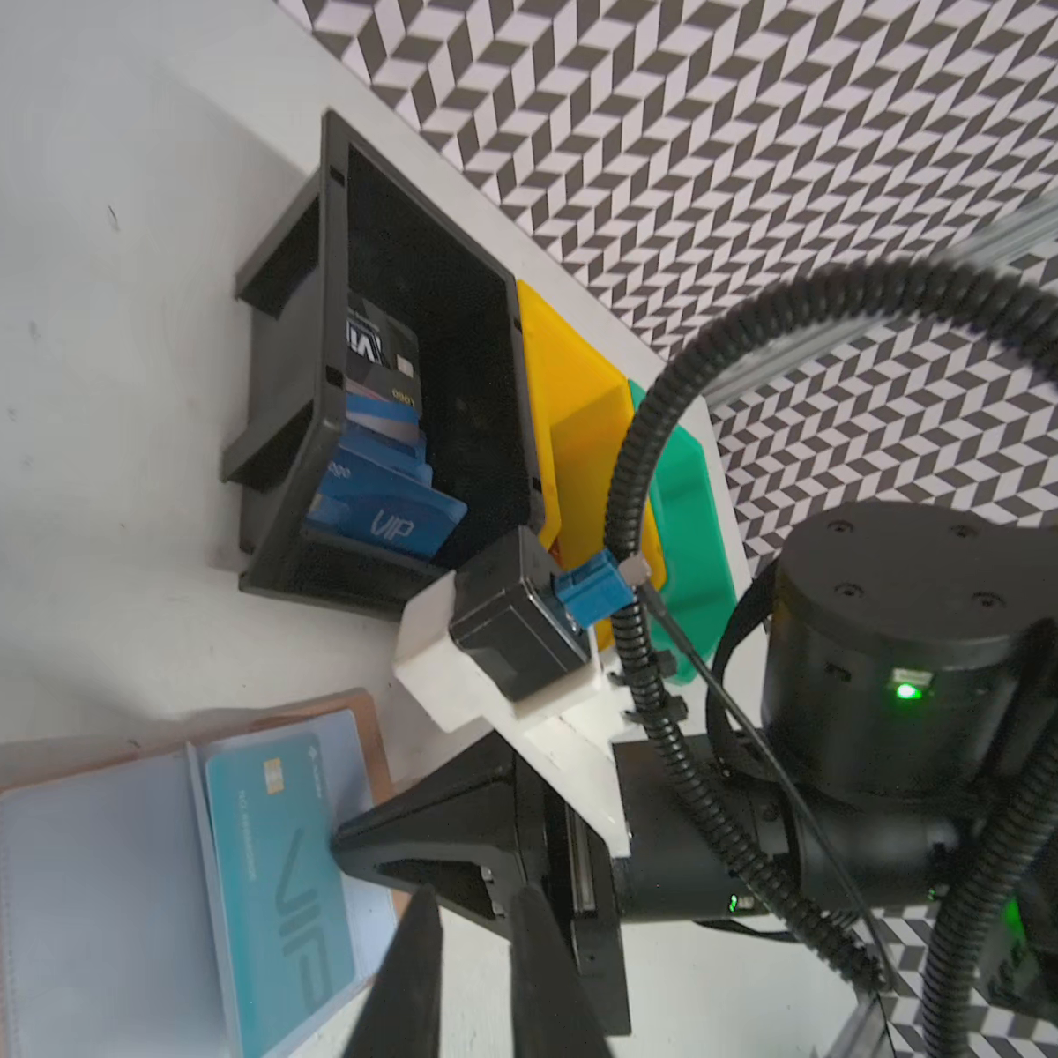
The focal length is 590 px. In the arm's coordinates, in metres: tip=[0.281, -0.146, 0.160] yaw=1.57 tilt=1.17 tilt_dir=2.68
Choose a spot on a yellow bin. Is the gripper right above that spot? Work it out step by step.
Yellow bin: at (579, 391)
Spot straight below the gripper: (117, 905)
Error right in the picture ≈ 0.201 m
Error up in the picture ≈ 0.290 m
Picture right, in the arm's axes = (cos(yaw), sin(yaw)) = (cos(1.57), sin(1.57)) = (0.001, 1.000)
Picture up, in the arm's axes = (-sin(yaw), cos(yaw)) = (-1.000, 0.001)
Move = error right × picture right + error up × picture up = 0.201 × (0.001, 1.000) + 0.290 × (-1.000, 0.001) = (-0.290, 0.201) m
Target = tip + move = (0.281, -0.146) + (-0.290, 0.201) = (-0.009, 0.055) m
Distance to move = √((-0.290)² + 0.201²) = 0.353 m
Lined up (within 0.02 m)? 0.353 ≥ 0.02, so no
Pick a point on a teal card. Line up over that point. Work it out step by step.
Teal card: at (286, 909)
Spot straight below the gripper: (117, 905)
Error right in the picture ≈ 0.057 m
Error up in the picture ≈ -0.001 m
Picture right, in the arm's axes = (cos(yaw), sin(yaw)) = (cos(1.57), sin(1.57)) = (0.001, 1.000)
Picture up, in the arm's axes = (-sin(yaw), cos(yaw)) = (-1.000, 0.001)
Move = error right × picture right + error up × picture up = 0.057 × (0.001, 1.000) + (-0.001) × (-1.000, 0.001) = (0.001, 0.057) m
Target = tip + move = (0.281, -0.146) + (0.001, 0.057) = (0.282, -0.089) m
Distance to move = √(0.001² + 0.057²) = 0.057 m
Lined up to begin with (within 0.02 m)? 0.057 ≥ 0.02, so no
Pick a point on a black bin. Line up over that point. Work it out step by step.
Black bin: at (361, 236)
Spot straight below the gripper: (117, 905)
Error right in the picture ≈ 0.023 m
Error up in the picture ≈ 0.270 m
Picture right, in the arm's axes = (cos(yaw), sin(yaw)) = (cos(1.57), sin(1.57)) = (0.001, 1.000)
Picture up, in the arm's axes = (-sin(yaw), cos(yaw)) = (-1.000, 0.001)
Move = error right × picture right + error up × picture up = 0.023 × (0.001, 1.000) + 0.270 × (-1.000, 0.001) = (-0.270, 0.023) m
Target = tip + move = (0.281, -0.146) + (-0.270, 0.023) = (0.011, -0.123) m
Distance to move = √((-0.270)² + 0.023²) = 0.271 m
Lined up to begin with (within 0.02 m)? 0.271 ≥ 0.02, so no
